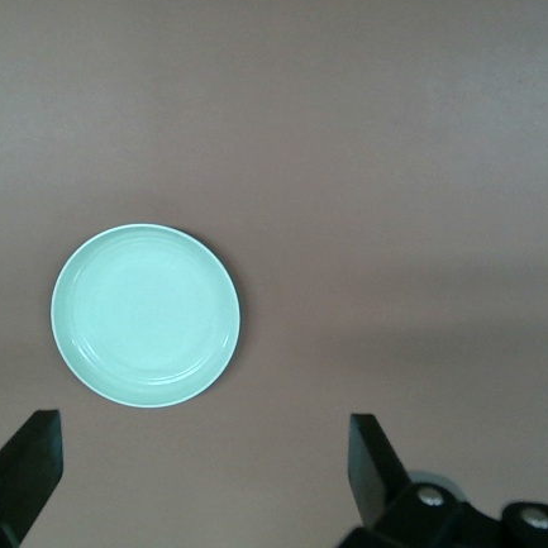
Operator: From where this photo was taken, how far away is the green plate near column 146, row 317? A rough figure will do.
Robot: 0.53 m
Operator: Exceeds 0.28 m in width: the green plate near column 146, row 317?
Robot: no
